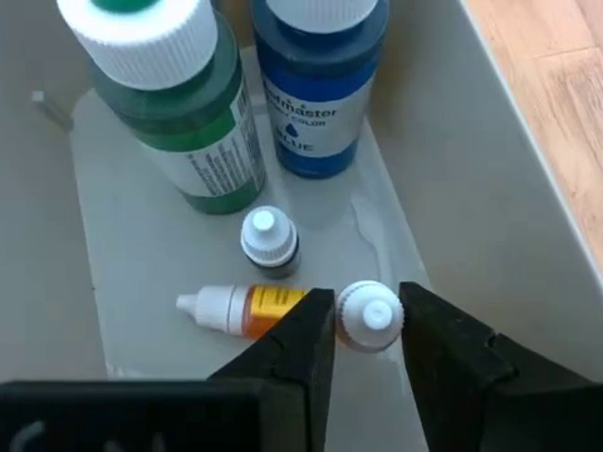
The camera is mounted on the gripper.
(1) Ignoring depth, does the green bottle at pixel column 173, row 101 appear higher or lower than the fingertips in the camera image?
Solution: In the camera image, the green bottle at pixel column 173, row 101 appears higher than the fingertips.
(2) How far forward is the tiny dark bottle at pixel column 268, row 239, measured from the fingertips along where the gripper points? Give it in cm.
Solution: 1.4 cm or so.
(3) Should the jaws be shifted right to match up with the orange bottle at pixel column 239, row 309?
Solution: no
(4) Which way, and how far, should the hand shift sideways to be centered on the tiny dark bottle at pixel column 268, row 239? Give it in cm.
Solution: Probably 2.8 cm left.
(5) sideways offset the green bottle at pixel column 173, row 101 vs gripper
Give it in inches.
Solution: 1.8 in left or so.
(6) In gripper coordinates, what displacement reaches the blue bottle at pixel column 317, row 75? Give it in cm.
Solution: It's 1.3 cm left, 5.6 cm up and 1.1 cm forward.
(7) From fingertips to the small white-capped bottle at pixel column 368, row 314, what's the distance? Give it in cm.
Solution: Looks like 1.8 cm.
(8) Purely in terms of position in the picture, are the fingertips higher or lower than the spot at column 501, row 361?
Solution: The fingertips are higher in the picture.
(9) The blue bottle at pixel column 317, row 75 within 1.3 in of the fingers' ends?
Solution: no
